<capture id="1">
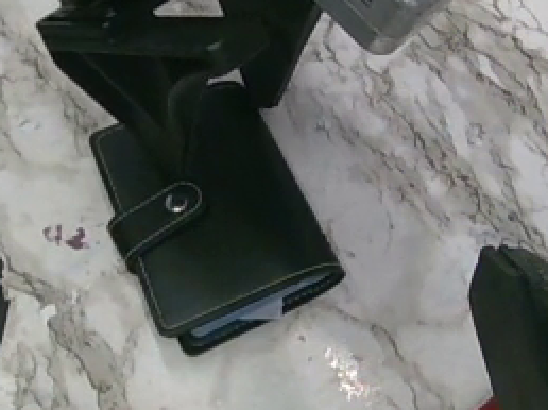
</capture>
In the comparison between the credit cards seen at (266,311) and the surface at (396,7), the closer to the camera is the surface at (396,7).
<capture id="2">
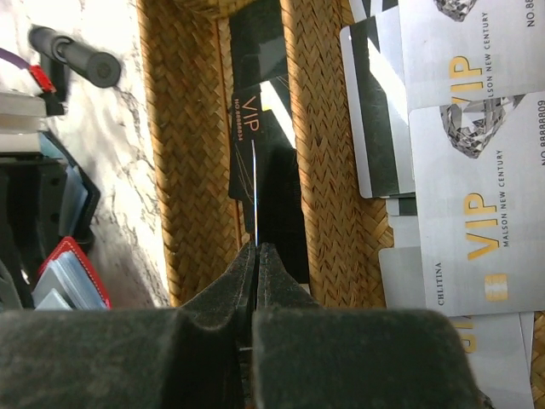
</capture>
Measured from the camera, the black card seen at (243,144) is 19.9 cm away.
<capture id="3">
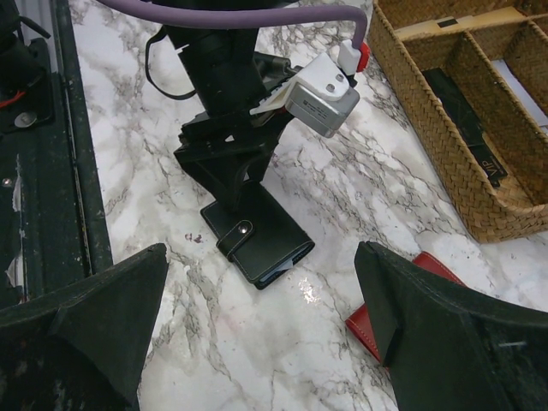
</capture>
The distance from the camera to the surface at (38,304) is 8.4 cm.
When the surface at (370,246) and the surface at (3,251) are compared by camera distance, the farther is the surface at (3,251).
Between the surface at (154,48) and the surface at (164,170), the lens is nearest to the surface at (164,170).
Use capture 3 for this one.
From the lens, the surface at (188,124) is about 29.0 cm away.
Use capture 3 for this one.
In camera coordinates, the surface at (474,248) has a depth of 34.1 cm.
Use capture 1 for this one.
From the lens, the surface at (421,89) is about 39.0 cm away.
